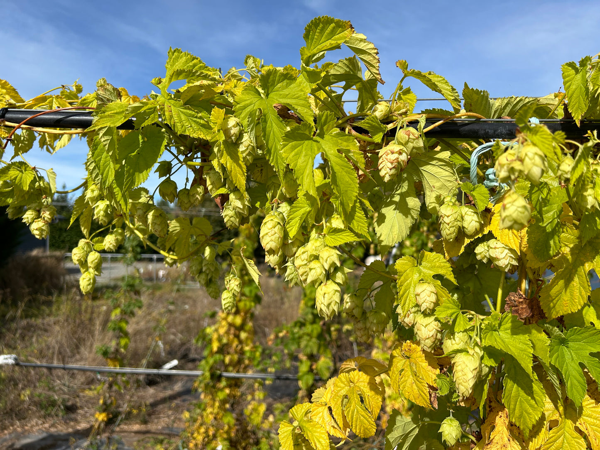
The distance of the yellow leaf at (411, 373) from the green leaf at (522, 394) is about 4.2 inches.
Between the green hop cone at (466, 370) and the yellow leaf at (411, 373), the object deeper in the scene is the yellow leaf.
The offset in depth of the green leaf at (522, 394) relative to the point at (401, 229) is -3.2 inches.
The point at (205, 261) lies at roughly 27.0 inches from the camera.
